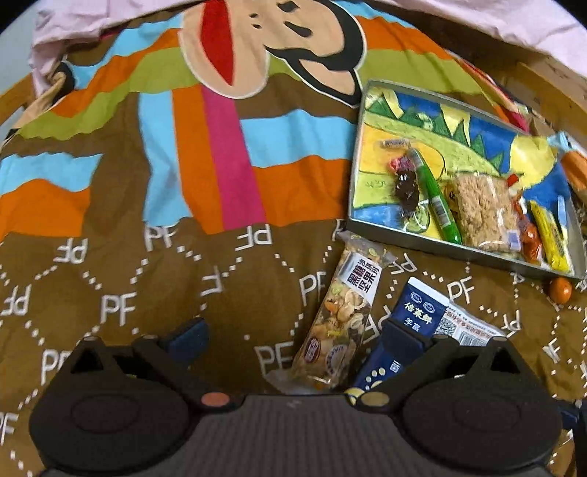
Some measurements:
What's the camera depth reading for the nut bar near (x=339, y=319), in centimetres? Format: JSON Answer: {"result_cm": 18.8}
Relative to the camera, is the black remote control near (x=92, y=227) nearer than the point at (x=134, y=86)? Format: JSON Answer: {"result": null}
